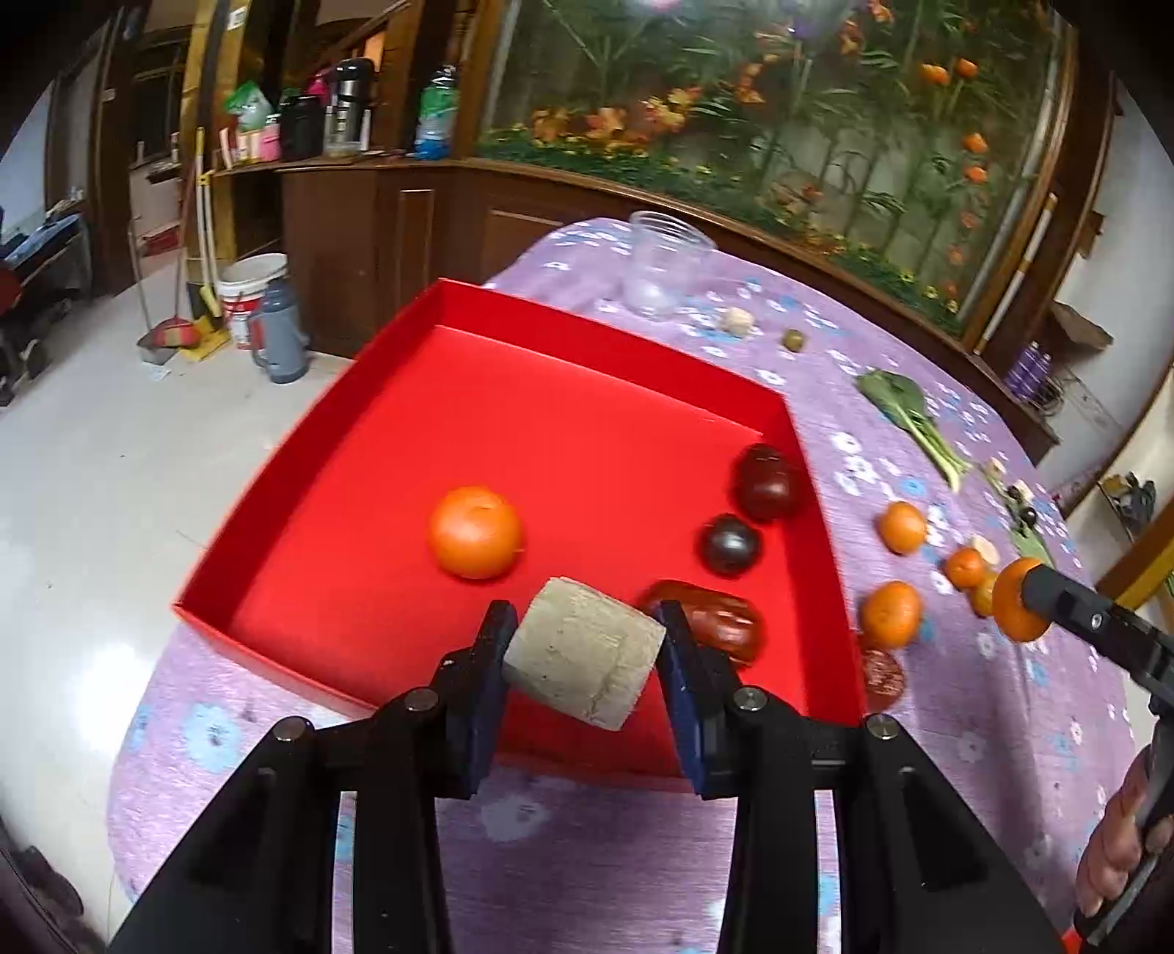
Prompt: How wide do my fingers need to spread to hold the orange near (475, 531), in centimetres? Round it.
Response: 3 cm

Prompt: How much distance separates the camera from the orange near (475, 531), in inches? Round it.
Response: The orange near (475, 531) sits about 6 in away.

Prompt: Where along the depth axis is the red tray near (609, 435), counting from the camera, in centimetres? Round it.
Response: I'd say 24 cm.

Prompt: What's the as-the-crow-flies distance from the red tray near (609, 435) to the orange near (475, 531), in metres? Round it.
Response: The distance is about 0.11 m.

